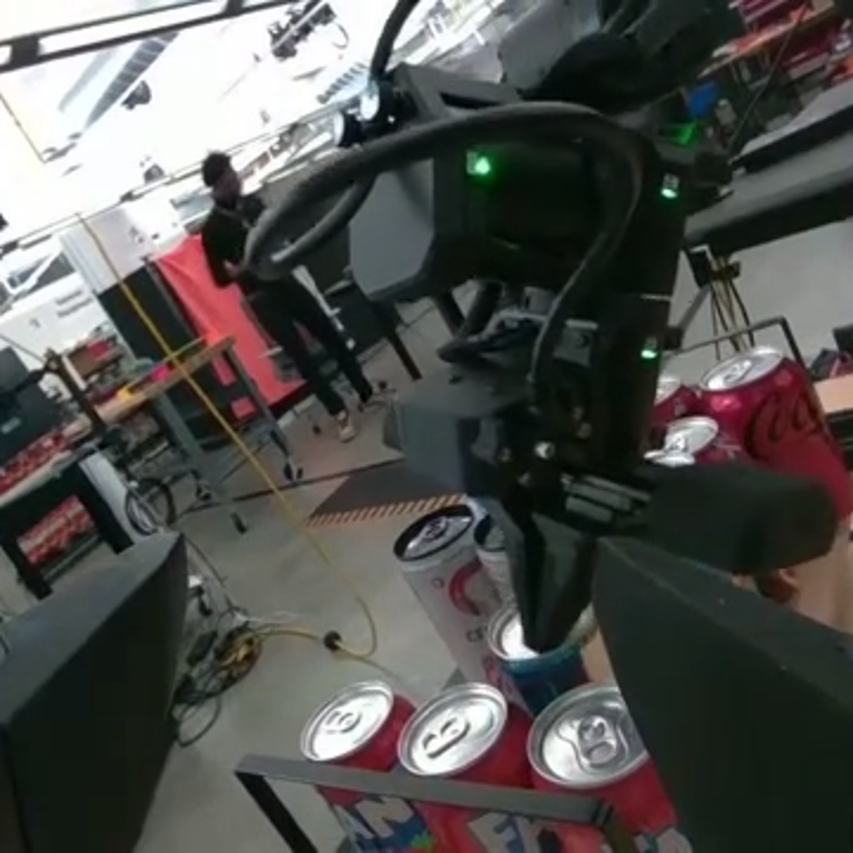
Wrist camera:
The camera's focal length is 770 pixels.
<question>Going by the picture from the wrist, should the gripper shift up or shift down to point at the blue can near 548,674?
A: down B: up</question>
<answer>A</answer>
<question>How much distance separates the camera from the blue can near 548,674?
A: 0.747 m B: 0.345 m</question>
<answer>B</answer>
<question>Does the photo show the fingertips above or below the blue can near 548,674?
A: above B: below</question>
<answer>A</answer>
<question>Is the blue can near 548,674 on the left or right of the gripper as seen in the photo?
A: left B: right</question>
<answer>B</answer>
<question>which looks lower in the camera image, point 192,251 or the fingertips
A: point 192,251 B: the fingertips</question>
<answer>B</answer>
